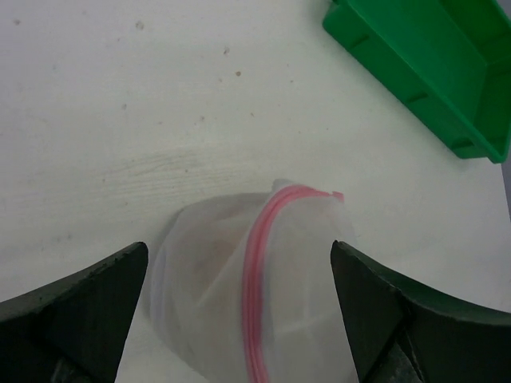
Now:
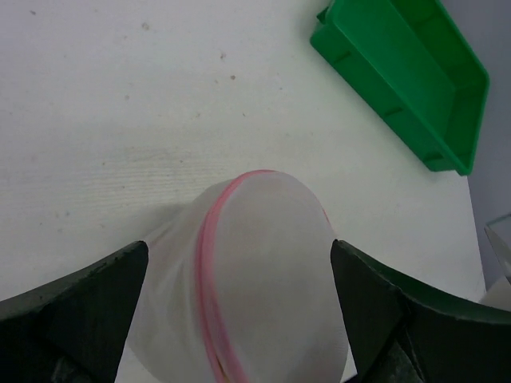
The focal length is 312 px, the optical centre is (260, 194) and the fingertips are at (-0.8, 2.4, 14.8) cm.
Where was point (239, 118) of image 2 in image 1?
[246, 118]
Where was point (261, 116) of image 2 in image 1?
[271, 114]
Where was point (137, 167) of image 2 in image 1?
[140, 181]
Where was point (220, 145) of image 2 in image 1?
[228, 150]
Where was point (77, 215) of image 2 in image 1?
[82, 233]
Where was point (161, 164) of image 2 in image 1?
[165, 176]
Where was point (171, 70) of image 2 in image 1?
[170, 72]
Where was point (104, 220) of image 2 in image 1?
[109, 240]
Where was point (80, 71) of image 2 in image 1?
[71, 83]
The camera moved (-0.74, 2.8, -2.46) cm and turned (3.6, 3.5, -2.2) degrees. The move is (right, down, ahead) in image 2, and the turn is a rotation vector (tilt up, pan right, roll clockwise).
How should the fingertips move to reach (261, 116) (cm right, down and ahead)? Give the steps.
Same point in image 1: (271, 114)
Lens distortion: small
With the camera's turn undone = (271, 114) rotated by (-3.6, -3.5, 2.2) degrees = (255, 135)
Parallax in y = 135 - 116 = 19 px
Pixels from centre = 135 - 194 = -59 px
Depth = (focal length * move down - pixels from centre * move ahead) / parallax = (312 * 2.8 - (-59) * (-2.46)) / 19 = (873.6 - 145.14) / 19 = 728.46 / 19 = 38.3 cm
Right of the camera = (x - centre x) * depth / focal length = (261 - 260) * 38.3 / 312 = 0.1 cm
Down from the camera = (y - centre y) * depth / focal length = (116 - 194) * 38.3 / 312 = -9.6 cm
From the fingertips = (right, down, depth) - fingertips = (0.1, -9.6, 38.3) - (-0.8, 2.4, 14.8) = (0.9, -12.0, 23.5) cm
Between the fingers? no
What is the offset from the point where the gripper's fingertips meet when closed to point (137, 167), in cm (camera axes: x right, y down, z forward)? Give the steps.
Same point in image 1: (140, 181)
Lens distortion: small
With the camera's turn undone = (140, 181) rotated by (-3.6, -3.5, 2.2) degrees = (118, 195)
Parallax in y = 195 - 167 = 28 px
Pixels from centre = 195 - 194 = 1 px
Depth = (focal length * move down - pixels from centre * move ahead) / parallax = (312 * 2.8 - 1 * (-2.46)) / 28 = (873.6 - (-2.46)) / 28 = 876.06 / 28 = 31.3 cm
Right of the camera = (x - centre x) * depth / focal length = (137 - 260) * 31.3 / 312 = -12.3 cm
Down from the camera = (y - centre y) * depth / focal length = (167 - 194) * 31.3 / 312 = -2.7 cm
From the fingertips = (right, down, depth) - fingertips = (-12.3, -2.7, 31.3) - (-0.8, 2.4, 14.8) = (-11.5, -5.1, 16.5) cm
Between the fingers? no
